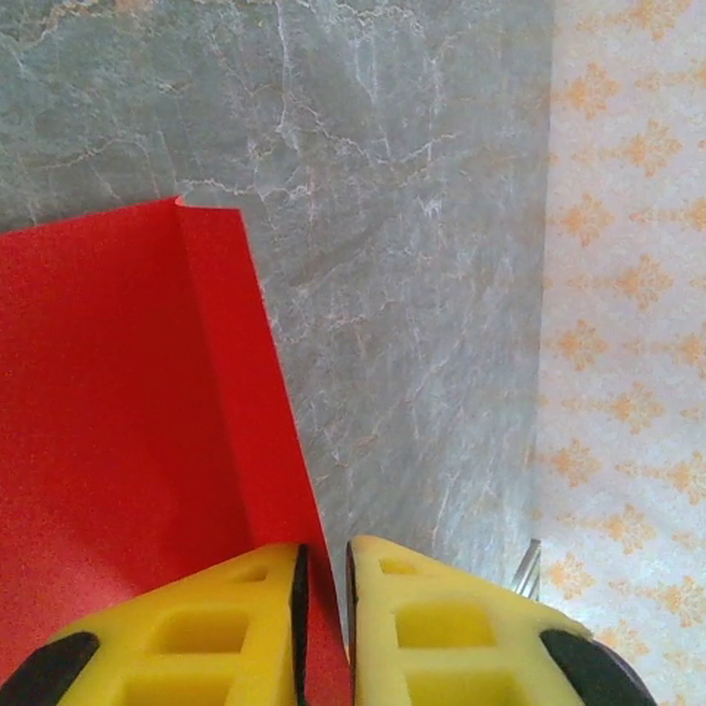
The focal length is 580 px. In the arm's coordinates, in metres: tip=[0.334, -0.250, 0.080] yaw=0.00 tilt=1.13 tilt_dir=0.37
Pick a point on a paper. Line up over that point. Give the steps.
Paper: at (52, 441)
Where the gripper would land: (82, 507)
Gap right in the picture ≈ -0.005 m
Gap up in the picture ≈ 0.016 m
Picture right, in the arm's axes = (cos(yaw), sin(yaw)) = (cos(0.00), sin(0.00)) = (1.000, 0.000)
Picture up, in the arm's axes = (-sin(yaw), cos(yaw)) = (0.000, 1.000)
Move = gap right * picture right + gap up * picture up = -0.005 * (1.000, 0.000) + 0.016 * (0.000, 1.000) = (-0.005, 0.016) m
Goal = tip + move = (0.334, -0.250) + (-0.005, 0.016) = (0.329, -0.234) m
Length of the move = sqrt((-0.005)^2 + 0.016^2) = 0.017 m
Lined up already (within 0.02 m)? 0.017 < 0.02, so yes
